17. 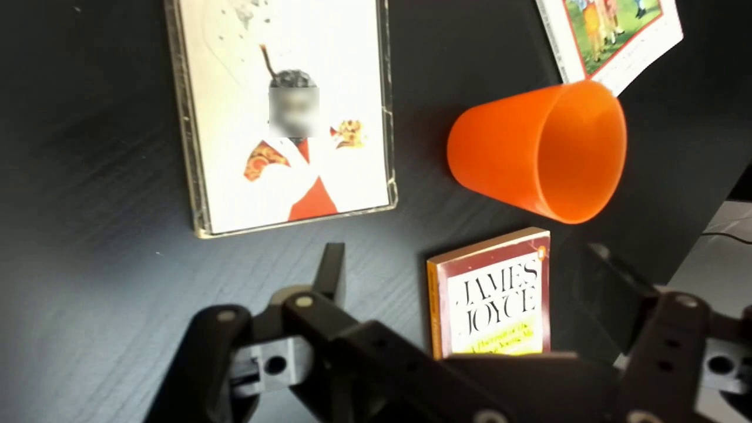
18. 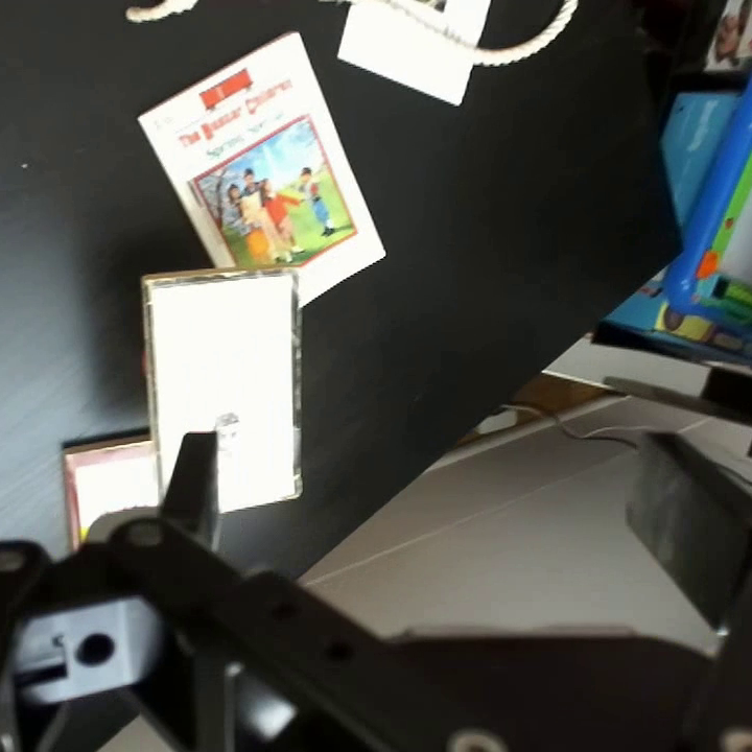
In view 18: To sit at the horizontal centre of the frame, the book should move right.
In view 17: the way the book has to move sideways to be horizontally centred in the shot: left.
